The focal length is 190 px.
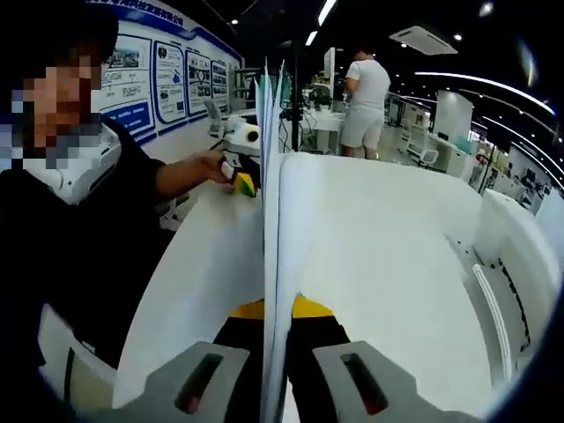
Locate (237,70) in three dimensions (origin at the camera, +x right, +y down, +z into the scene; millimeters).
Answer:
(-1115, -3646, 3580)

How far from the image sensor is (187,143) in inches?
88.62

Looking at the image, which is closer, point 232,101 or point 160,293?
point 160,293

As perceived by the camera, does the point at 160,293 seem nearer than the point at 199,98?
Yes

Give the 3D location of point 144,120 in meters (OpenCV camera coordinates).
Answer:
(-1.360, -0.937, 1.296)

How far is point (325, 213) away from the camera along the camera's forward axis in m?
0.36

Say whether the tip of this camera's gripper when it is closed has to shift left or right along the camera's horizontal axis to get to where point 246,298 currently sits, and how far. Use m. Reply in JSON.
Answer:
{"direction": "left", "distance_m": 0.055}

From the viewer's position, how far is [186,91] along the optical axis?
1.93 meters

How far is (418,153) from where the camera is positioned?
7.857 ft

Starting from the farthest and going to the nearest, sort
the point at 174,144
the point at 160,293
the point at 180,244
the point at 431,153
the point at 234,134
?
the point at 431,153, the point at 174,144, the point at 234,134, the point at 180,244, the point at 160,293

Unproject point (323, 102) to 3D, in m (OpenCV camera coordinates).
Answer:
(0.749, -1.965, 2.781)

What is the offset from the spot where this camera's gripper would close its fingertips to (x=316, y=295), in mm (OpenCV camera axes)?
(33, 47, 87)

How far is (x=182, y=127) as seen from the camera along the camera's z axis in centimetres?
206.5

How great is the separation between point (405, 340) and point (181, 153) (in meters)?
2.66

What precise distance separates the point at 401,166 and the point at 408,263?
56.3cm

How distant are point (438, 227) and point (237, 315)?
1.510 ft

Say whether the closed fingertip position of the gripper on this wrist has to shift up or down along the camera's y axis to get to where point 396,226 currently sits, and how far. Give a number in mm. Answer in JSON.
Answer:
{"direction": "up", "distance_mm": 29}

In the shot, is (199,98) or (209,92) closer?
(199,98)

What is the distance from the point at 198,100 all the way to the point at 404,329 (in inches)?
129.70

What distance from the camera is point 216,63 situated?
2.63 m

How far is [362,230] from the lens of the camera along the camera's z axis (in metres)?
0.32

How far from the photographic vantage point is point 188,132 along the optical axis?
223.3cm

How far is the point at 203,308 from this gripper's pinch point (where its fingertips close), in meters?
0.14

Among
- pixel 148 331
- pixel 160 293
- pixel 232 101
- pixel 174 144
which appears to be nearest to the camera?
pixel 148 331

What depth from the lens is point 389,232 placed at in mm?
311

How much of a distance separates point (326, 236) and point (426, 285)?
0.19 meters

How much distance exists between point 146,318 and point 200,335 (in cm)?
8.3
